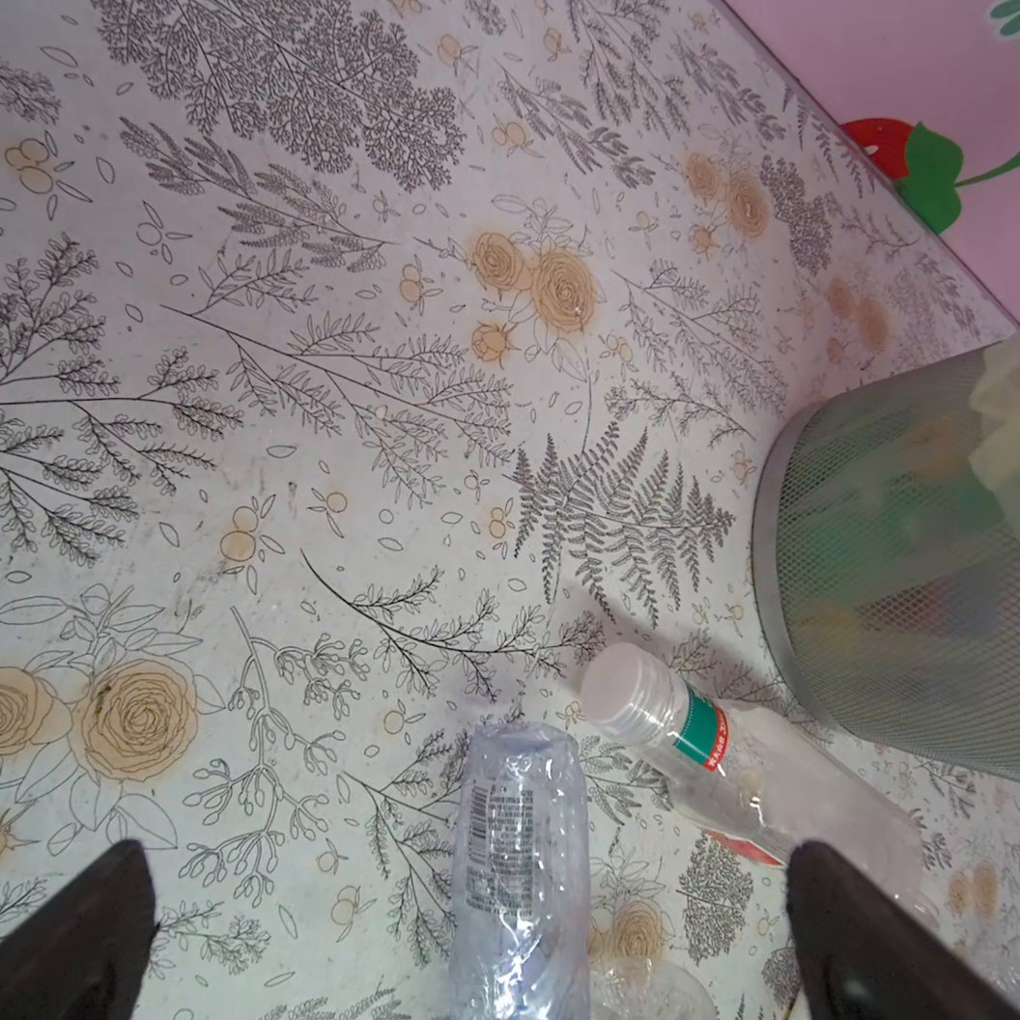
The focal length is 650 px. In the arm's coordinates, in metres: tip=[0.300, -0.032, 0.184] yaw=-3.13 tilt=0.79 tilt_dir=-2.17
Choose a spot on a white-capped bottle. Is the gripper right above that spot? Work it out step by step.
White-capped bottle: pixel (756, 780)
Going straight down, the gripper lands at: (252, 708)
Gap right in the picture ≈ 0.218 m
Gap up in the picture ≈ -0.041 m
Picture right, in the arm's axes = (cos(yaw), sin(yaw)) = (cos(-3.13), sin(-3.13)) = (-1.000, -0.012)
Picture up, in the arm's axes = (-sin(yaw), cos(yaw)) = (0.012, -1.000)
Move = gap right × picture right + gap up × picture up = 0.218 × (-1.000, -0.012) + (-0.041) × (0.012, -1.000) = (-0.218, 0.038) m
New position = tip + move = (0.300, -0.032) + (-0.218, 0.038) = (0.082, 0.006) m
Distance to move = √((-0.218)² + 0.038²) = 0.221 m
Lined up (within 0.02 m)? 0.221 ≥ 0.02, so no
